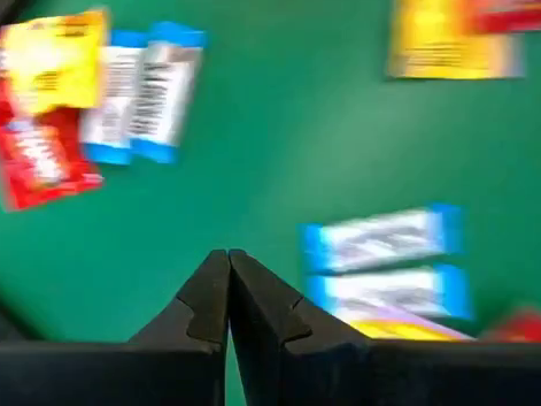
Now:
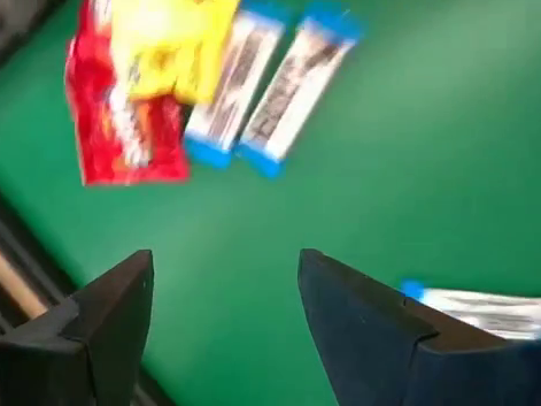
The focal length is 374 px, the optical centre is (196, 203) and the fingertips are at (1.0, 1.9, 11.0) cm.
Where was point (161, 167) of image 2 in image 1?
[74, 180]
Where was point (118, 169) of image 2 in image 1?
[36, 189]
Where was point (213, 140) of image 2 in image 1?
[109, 140]
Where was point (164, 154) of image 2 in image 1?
[74, 168]
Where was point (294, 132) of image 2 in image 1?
[177, 125]
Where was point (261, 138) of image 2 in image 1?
[149, 134]
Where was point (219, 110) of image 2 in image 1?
[107, 117]
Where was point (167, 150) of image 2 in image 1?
[75, 164]
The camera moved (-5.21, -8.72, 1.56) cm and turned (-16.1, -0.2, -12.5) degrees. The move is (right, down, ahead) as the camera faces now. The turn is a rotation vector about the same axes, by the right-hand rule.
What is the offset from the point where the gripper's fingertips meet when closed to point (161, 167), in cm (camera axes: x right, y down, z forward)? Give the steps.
In image 1: (74, 180)
Lens distortion: small
Without the rotation = (74, 180) rotated by (16.1, 0.2, 12.5) degrees = (87, 42)
Disparity in y = 42 - 167 = -125 px
Pixels from centre = 42 - 203 = -161 px
Depth = (focal length × move down - pixels from centre × move ahead) / disparity = (374 × (-8.72) - (-161) × 1.56) / (-125) = (-3261.28 - (-251.16)) / (-125) = -3010.12 / (-125) = 24.1 cm
Right of the camera = (x - centre x) × depth / focal length = (161 - 196) × 24.1 / 374 = -2.3 cm
Down from the camera = (y - centre y) × depth / focal length = (167 - 203) × 24.1 / 374 = -2.3 cm
From the fingertips = (right, down, depth) - fingertips = (-2.3, -2.3, 24.1) - (1.0, 1.9, 11.0) = (-3.3, -4.2, 13.1) cm
Between the fingers? no
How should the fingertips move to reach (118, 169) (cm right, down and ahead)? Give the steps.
In image 1: (36, 189)
Lens distortion: small
Without the rotation = (36, 189) rotated by (16.1, 0.2, 12.5) degrees = (46, 43)
Disparity in y = 43 - 169 = -126 px
Pixels from centre = 43 - 203 = -160 px
Depth = (focal length × move down - pixels from centre × move ahead) / disparity = (374 × (-8.72) - (-160) × 1.56) / (-126) = (-3261.28 - (-249.6)) / (-126) = -3011.68 / (-126) = 23.9 cm
Right of the camera = (x - centre x) × depth / focal length = (118 - 196) × 23.9 / 374 = -5.0 cm
Down from the camera = (y - centre y) × depth / focal length = (169 - 203) × 23.9 / 374 = -2.2 cm
From the fingertips = (right, down, depth) - fingertips = (-5.0, -2.2, 23.9) - (1.0, 1.9, 11.0) = (-6.0, -4.1, 12.9) cm
Between the fingers? no
